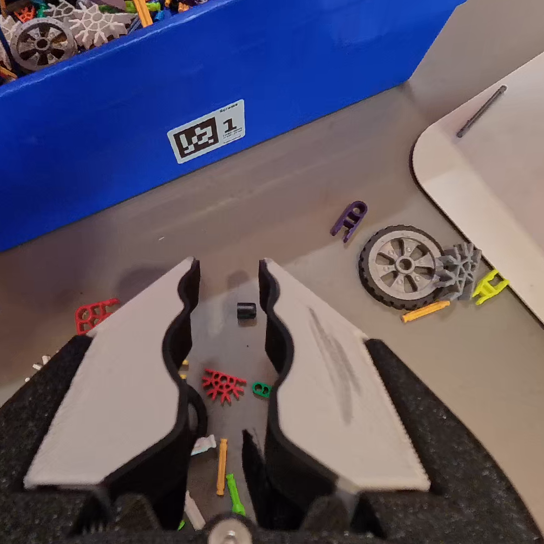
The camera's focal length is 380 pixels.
the point at <451, 92> camera depth ... 10 inches.
camera depth of the point at <492, 383> ... 8 inches.
sensor-to-point at <249, 190> distance ... 9 inches.
the point at <177, 476> distance from lens ... 3 inches.
